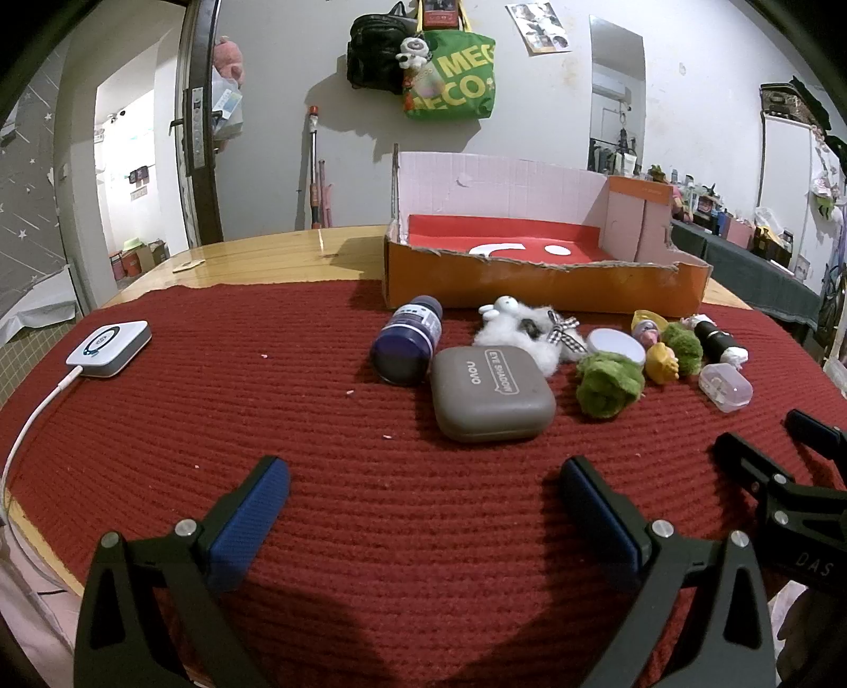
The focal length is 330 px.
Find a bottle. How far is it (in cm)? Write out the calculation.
Location: (404, 345)
Edge pixels: (382, 329), (435, 349)
Span in pixels = √((435 - 382)² + (349 - 329)²) = 57 px
Actual span ≈ 2.6 cm
Distance from the camera = focal length × actual span / span in pixels = 330 × 2.6 / 57 = 15.1 cm
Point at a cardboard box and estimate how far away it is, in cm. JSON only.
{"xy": [569, 208], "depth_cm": 36.3}
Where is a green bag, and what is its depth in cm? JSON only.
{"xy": [448, 94], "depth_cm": 83.3}
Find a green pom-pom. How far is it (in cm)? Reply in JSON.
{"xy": [613, 380], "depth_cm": 12.4}
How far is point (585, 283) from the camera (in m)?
0.19
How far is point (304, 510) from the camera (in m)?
0.10
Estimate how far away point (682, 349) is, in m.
0.15
